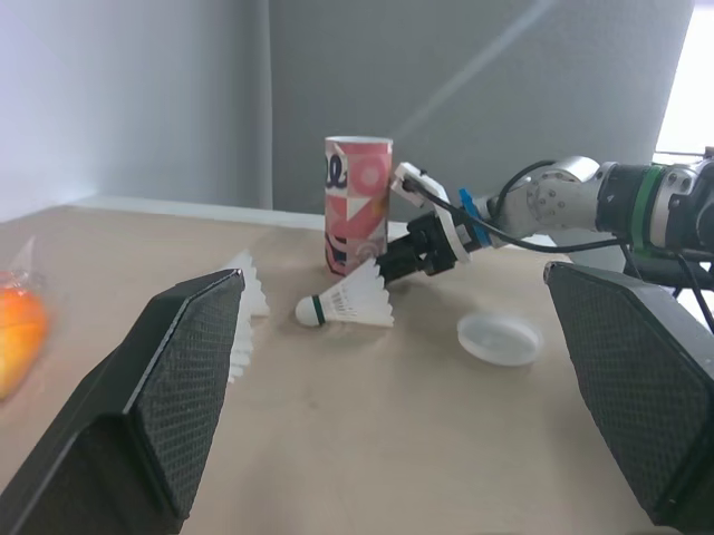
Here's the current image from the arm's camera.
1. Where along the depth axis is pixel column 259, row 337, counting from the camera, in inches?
Close to 14.6 inches.
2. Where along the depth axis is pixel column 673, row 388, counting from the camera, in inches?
Close to 2.4 inches.
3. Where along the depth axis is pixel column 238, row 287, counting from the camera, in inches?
Close to 3.9 inches.
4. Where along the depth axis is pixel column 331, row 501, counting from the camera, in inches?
Close to 8.6 inches.
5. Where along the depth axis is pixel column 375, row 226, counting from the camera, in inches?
Close to 16.8 inches.
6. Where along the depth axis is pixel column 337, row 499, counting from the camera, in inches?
Close to 8.6 inches.
